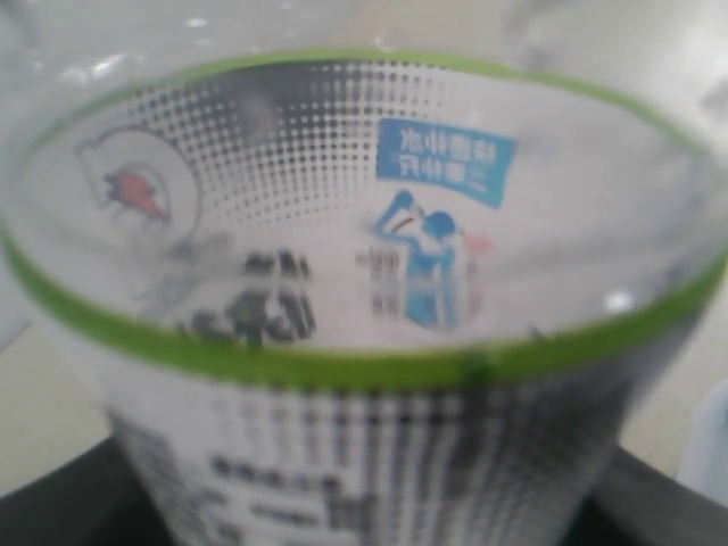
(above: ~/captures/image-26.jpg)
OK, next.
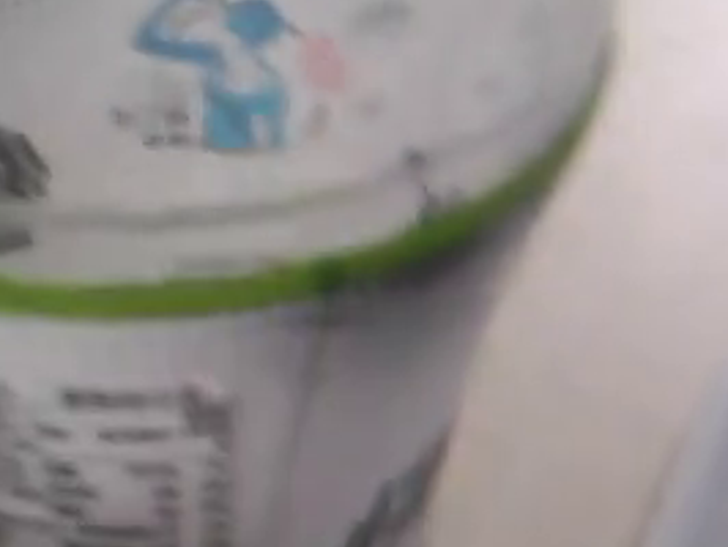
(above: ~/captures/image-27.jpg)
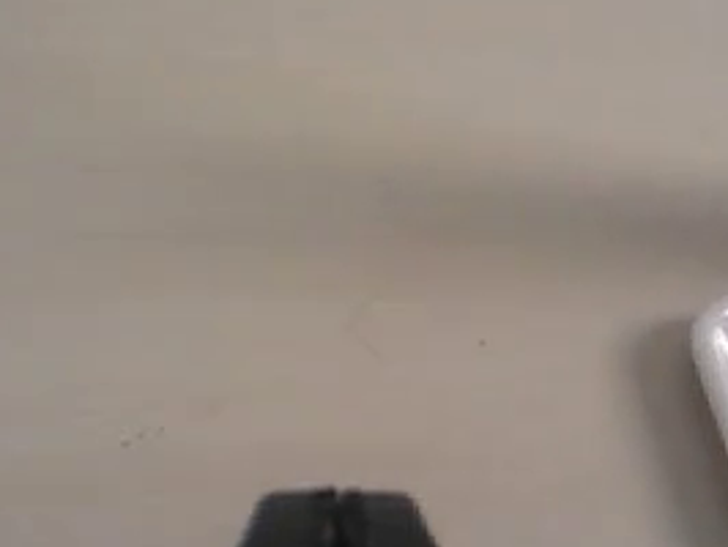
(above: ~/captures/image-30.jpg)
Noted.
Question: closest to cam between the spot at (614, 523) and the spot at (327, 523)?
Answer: the spot at (327, 523)

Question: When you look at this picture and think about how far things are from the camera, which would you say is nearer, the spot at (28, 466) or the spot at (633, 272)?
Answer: the spot at (28, 466)

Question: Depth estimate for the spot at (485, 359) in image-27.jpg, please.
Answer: approx. 25.9 cm

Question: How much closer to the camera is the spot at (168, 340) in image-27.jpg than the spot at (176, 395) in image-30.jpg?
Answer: 31.2 cm

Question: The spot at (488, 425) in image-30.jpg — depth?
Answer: approx. 39.3 cm

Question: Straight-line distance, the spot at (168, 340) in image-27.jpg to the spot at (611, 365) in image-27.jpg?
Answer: approx. 18.9 cm

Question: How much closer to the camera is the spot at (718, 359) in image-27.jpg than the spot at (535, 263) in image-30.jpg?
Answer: 19.8 cm

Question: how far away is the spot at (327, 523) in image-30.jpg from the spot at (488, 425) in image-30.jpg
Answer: approx. 28.9 cm

